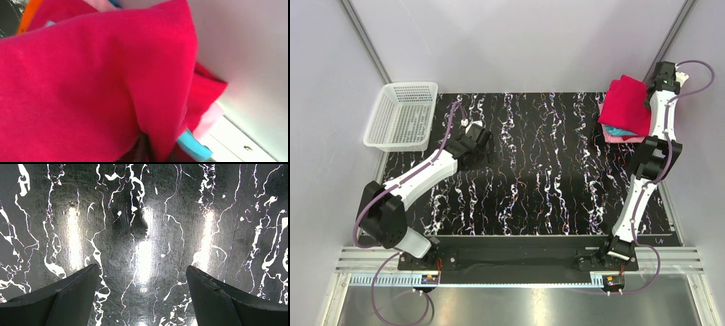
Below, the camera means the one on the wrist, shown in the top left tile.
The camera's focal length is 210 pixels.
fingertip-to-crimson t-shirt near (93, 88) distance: 2.2 in.
